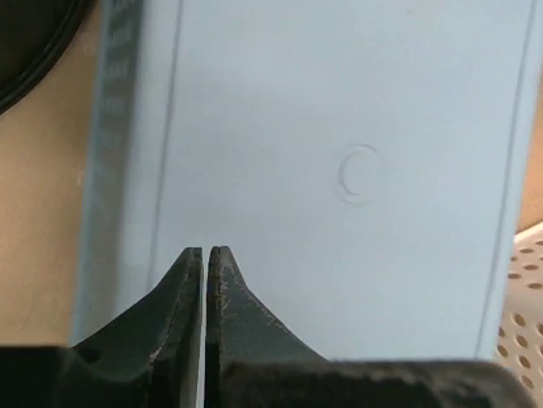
Input: Estimate the camera's range to the surface at 322,78. In mm, please. Leave out the unit.
Output: 201
Input: How far is it from the surface at 72,130 over to the surface at 216,287, in mm? Leave out the unit.
Output: 171
Input: In this picture, how far from the camera is the surface at 345,28, in mm? Leave out the unit.
Output: 201
Input: What depth would a depth sensor at the camera report for the surface at 216,287, in mm? Leave out the unit.
Output: 109
Input: Is the surface at 510,84 farther from the camera than the surface at 145,286, or is it the other way around?
Output: surface at 510,84
